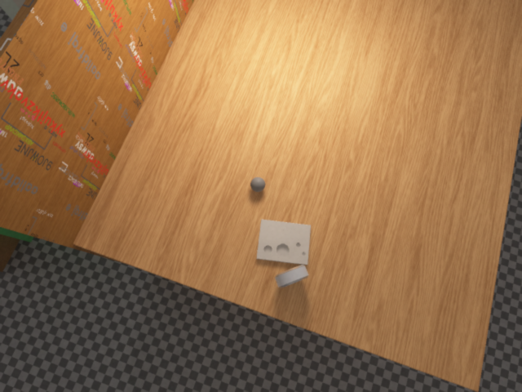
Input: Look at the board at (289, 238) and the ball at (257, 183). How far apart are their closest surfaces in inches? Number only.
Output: 3.1
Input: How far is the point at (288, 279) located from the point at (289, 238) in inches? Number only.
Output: 5.3
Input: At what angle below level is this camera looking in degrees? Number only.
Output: 74
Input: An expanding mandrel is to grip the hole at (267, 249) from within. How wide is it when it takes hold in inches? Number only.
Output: 0.9
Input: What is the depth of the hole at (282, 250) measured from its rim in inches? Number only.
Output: 0.4
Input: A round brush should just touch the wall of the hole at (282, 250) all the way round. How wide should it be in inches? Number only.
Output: 1.4
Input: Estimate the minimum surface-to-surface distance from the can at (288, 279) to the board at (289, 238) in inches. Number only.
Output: 0.4
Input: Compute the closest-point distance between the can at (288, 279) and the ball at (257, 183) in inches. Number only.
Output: 9.3
